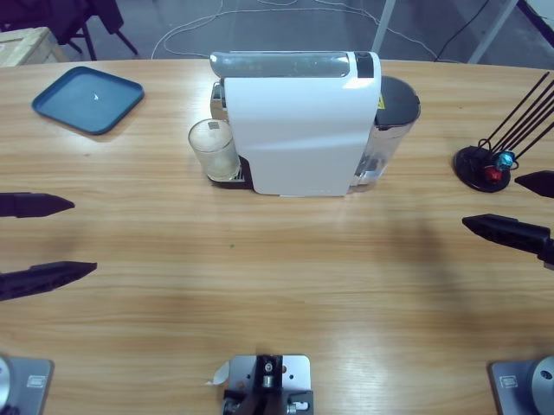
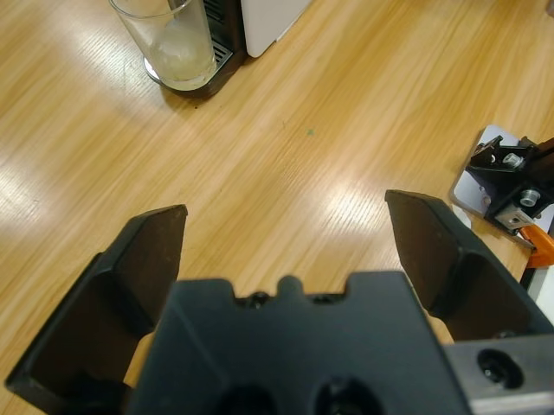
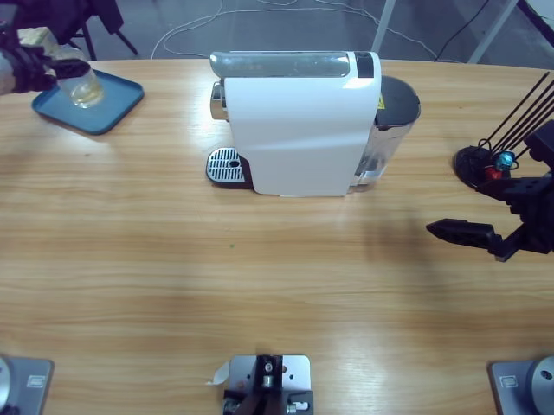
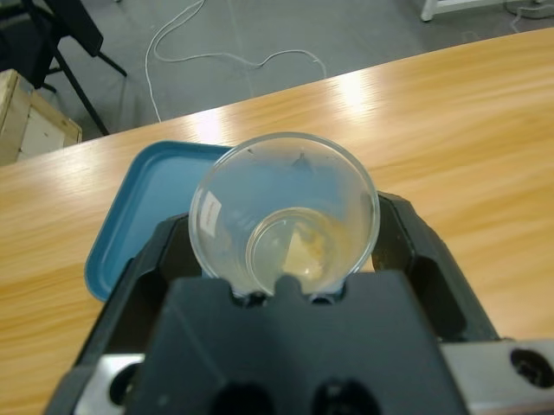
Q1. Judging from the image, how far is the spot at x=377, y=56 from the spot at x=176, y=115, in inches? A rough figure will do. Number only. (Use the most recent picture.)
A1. 43

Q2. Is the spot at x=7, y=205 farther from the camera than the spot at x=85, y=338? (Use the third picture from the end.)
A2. yes

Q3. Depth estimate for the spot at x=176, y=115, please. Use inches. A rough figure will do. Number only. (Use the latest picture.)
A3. 54

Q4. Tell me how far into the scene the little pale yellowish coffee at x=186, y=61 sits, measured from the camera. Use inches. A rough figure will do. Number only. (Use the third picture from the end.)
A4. 9

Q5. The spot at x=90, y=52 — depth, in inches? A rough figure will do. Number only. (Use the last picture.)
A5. 45

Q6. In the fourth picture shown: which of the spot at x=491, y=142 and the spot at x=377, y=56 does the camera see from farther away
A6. spot at x=377, y=56

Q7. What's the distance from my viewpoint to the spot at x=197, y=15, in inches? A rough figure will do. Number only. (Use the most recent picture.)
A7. 65

